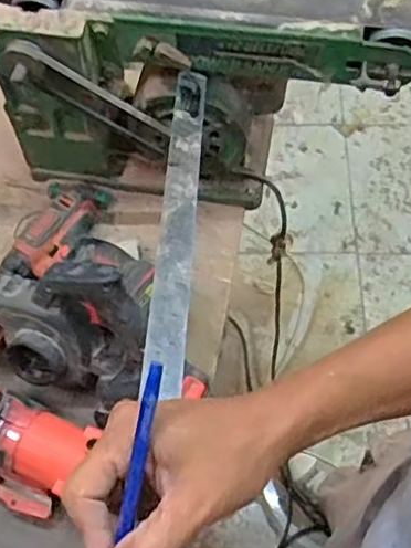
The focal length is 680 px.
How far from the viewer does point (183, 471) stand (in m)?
0.344

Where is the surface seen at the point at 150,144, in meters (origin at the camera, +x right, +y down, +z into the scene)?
(-0.062, -0.148, 0.769)

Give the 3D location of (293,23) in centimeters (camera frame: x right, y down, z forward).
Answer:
(8.2, -23.4, 63.2)

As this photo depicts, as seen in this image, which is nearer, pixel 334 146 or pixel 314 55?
pixel 314 55

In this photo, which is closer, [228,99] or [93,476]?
[93,476]

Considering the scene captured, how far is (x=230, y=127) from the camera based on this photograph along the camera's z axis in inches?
29.06

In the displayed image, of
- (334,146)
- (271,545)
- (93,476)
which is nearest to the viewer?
(93,476)

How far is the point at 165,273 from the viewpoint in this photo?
524 millimetres

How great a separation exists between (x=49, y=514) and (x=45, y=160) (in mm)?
424

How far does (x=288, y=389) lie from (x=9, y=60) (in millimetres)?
461

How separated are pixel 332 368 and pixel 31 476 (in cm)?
39.5

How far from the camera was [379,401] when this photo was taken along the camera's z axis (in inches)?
15.38

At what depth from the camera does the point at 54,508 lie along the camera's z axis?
0.667 m

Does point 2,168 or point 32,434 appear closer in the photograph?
point 32,434

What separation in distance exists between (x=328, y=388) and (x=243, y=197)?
49.7 centimetres

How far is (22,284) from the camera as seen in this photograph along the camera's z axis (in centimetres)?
67.6

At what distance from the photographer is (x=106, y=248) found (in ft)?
2.551

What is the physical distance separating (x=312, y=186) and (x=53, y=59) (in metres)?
1.096

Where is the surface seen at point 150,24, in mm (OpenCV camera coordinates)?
(-53, -241, 652)

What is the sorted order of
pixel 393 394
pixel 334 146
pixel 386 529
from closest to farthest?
pixel 393 394 < pixel 386 529 < pixel 334 146

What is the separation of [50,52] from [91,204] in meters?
0.196

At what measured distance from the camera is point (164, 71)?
72.3cm

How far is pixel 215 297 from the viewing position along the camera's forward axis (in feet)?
2.648
